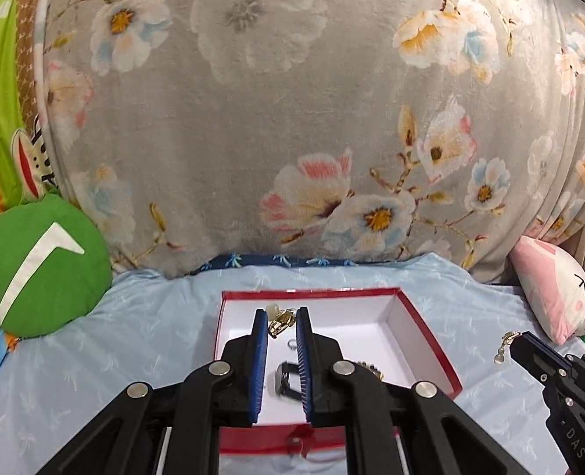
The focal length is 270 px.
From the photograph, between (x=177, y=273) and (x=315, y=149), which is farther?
(x=177, y=273)

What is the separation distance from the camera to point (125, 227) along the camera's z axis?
517 mm

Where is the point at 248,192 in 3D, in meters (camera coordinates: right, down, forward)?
(-0.085, -0.086, 0.510)

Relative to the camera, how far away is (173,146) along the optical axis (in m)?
0.435

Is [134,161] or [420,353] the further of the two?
[134,161]

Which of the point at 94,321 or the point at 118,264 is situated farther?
the point at 118,264

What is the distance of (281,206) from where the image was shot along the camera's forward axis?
53.7 centimetres

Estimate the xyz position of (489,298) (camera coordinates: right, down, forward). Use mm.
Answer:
(525, 157, 566)

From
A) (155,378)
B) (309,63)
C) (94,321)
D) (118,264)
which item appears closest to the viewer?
(155,378)

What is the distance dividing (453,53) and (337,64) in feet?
0.861

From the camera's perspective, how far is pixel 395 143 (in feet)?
1.570

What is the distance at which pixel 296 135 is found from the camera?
1.472 ft

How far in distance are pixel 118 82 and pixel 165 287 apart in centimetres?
42.7

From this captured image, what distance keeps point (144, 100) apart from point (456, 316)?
78.1cm

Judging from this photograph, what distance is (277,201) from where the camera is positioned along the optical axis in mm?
528

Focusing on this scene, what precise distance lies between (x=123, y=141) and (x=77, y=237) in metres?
0.247

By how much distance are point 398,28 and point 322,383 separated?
532mm

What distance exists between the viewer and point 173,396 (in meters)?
0.067

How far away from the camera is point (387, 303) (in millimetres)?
492

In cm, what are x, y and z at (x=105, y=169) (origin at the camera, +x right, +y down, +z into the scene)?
(-37.4, -14.2, 43.6)

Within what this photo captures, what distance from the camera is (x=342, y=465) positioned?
0.253 meters

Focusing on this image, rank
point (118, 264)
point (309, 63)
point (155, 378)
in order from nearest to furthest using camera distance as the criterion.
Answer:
1. point (155, 378)
2. point (309, 63)
3. point (118, 264)

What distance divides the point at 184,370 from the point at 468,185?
0.711 m
